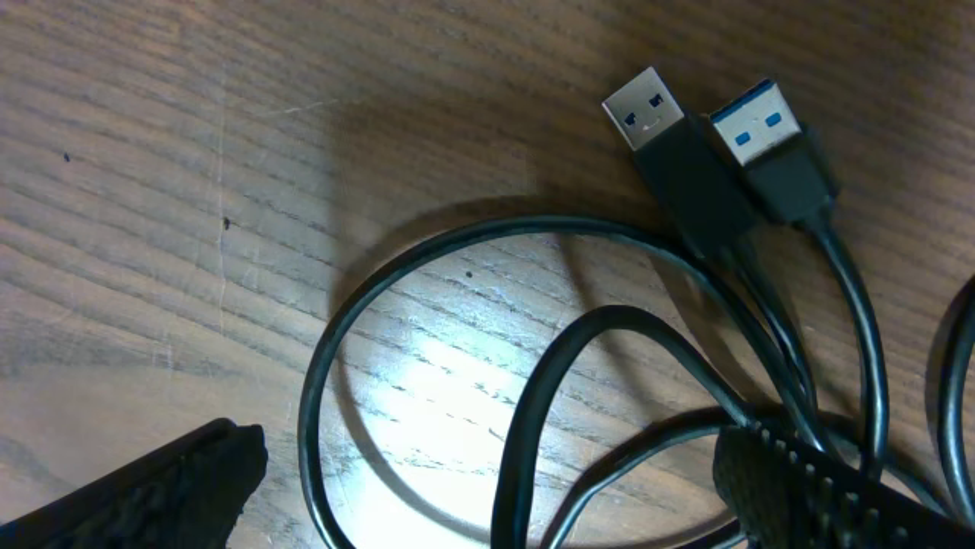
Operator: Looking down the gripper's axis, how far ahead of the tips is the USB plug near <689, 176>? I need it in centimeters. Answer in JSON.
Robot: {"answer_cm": 3.0}
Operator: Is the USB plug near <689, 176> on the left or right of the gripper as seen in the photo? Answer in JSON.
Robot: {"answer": "right"}
